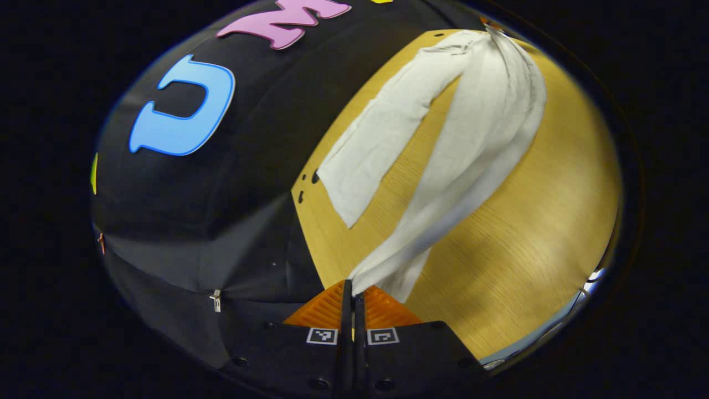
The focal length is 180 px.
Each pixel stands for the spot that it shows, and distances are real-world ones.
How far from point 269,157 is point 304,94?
0.803ft

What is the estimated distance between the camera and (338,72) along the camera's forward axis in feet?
1.356

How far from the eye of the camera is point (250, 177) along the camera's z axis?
49.2 centimetres

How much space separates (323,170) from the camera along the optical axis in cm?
47.6

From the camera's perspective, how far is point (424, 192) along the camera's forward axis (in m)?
0.242

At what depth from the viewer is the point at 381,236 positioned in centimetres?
28.4

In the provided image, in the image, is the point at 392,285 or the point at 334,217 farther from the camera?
the point at 334,217

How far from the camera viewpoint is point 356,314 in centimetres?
8.8

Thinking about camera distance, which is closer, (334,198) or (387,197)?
(387,197)

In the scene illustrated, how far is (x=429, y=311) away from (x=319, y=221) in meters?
0.343

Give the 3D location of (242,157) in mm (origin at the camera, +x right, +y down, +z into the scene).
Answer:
(-325, -149, 426)

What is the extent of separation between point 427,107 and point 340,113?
36.2 centimetres

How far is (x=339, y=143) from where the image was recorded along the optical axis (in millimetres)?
456

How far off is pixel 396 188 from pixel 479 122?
18.9 cm

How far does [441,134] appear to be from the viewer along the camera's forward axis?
244 mm

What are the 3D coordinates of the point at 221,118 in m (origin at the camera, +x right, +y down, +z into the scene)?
(-0.332, -0.239, 0.302)

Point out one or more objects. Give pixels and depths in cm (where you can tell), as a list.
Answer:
- small metal clip [216, 299]
- crumpled off-white cloth trousers [470, 149]: 19.9 cm
- light wood-grain table [531, 233]

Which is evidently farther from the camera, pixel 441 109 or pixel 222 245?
pixel 222 245
